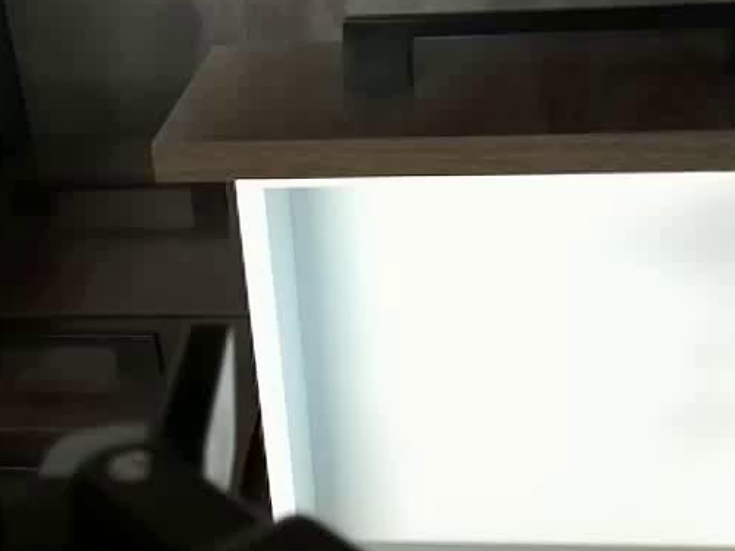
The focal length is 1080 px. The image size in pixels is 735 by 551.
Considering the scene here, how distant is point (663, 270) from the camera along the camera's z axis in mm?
596

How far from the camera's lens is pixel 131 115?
137.2cm

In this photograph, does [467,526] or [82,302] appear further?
[82,302]

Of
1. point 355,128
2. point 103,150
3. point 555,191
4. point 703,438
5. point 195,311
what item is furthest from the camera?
point 103,150

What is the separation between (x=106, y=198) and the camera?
1192 mm

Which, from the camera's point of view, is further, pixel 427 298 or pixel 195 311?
pixel 195 311

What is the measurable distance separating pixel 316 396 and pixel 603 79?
0.265 m

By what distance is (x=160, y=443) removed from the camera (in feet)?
0.393

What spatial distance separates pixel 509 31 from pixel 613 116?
7.2 centimetres

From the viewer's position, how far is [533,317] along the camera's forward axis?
2.035ft

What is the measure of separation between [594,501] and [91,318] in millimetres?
487

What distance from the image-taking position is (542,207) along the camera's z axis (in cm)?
58.4

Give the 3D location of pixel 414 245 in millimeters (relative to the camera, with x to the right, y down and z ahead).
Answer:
(26, -17, 605)

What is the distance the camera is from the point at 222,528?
10.2 centimetres

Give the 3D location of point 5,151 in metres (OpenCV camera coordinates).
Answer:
(-0.453, -0.155, 1.322)

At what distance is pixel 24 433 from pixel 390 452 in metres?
0.309

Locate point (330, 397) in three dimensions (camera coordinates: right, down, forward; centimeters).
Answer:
(-2.3, 7.5, 66.3)

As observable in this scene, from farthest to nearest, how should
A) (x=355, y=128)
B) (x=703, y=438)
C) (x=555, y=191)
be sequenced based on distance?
(x=703, y=438) → (x=555, y=191) → (x=355, y=128)

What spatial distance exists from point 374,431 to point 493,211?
16.9 cm

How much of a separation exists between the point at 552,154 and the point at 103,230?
2.415 ft

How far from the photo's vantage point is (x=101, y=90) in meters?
1.358

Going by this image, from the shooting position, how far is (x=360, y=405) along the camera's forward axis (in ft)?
2.177

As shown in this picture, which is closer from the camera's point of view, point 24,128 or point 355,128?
point 355,128
